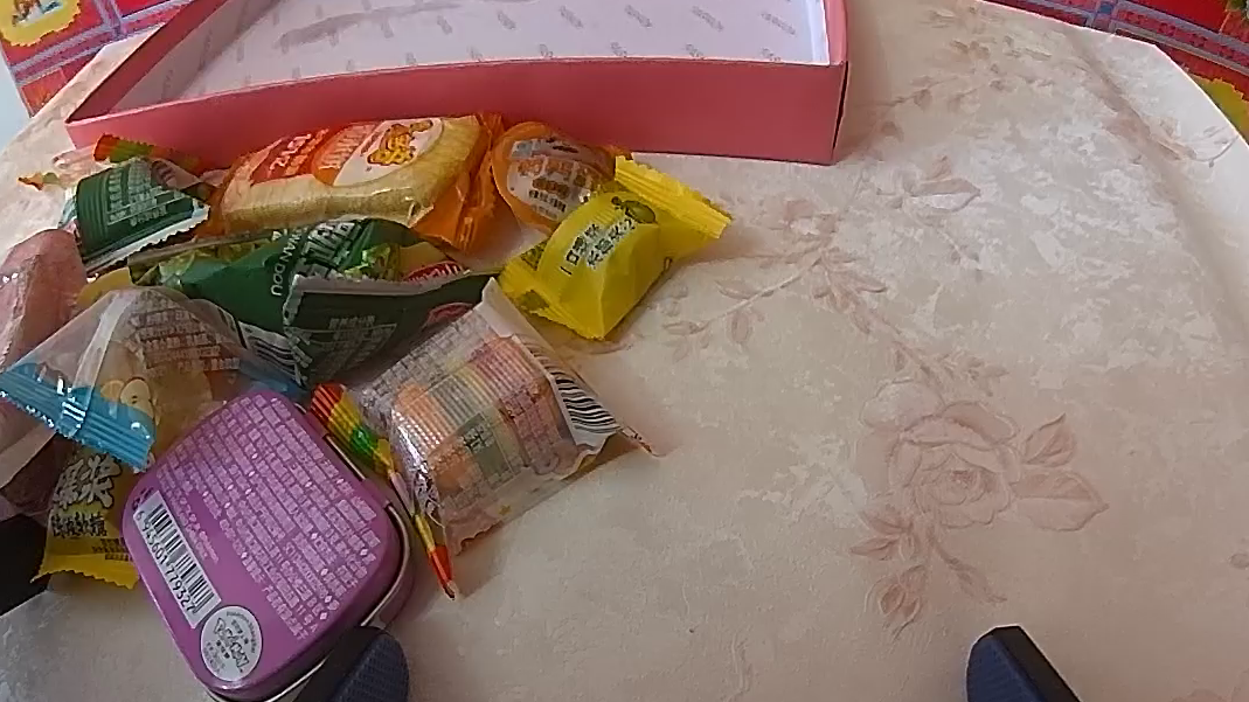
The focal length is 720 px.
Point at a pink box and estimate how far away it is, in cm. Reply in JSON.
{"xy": [620, 21], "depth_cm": 23.9}
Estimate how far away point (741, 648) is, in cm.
11.7
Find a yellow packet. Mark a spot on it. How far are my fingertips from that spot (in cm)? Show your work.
Where the fingertips would meet: at (698, 629), depth: about 12.9 cm
Yellow packet: at (608, 252), depth: about 14.7 cm
Ahead = object depth - fingertip depth = 14.7 - 12.9 = 1.8 cm
Right of the fingertips: about -1.9 cm
Down from the fingertips: about -7.4 cm
Total distance = sqrt(ahead^2 + right^2 + down^2) = sqrt(1.8^2 + (-1.9)^2 + (-7.4)^2) = 7.8 cm
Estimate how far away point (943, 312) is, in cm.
16.0
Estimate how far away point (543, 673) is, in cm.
11.4
